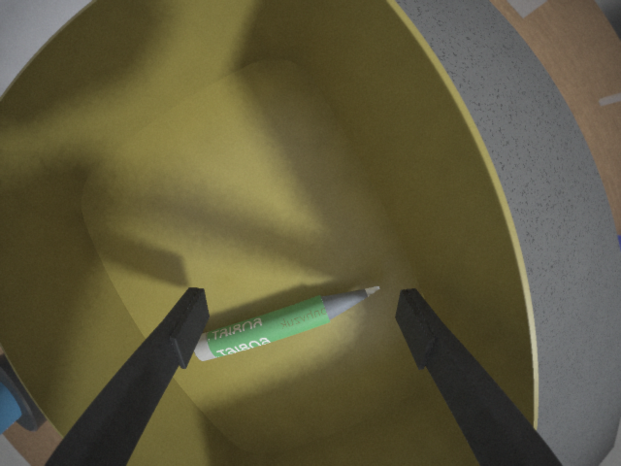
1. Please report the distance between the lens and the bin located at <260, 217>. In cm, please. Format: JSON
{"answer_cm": 13.4}
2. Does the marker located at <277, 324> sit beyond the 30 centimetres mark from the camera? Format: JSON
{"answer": false}
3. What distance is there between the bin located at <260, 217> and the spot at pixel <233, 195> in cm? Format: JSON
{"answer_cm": 1.8}
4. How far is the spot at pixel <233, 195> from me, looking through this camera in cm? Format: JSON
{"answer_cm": 13.2}
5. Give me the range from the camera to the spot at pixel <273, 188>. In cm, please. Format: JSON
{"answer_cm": 13.3}
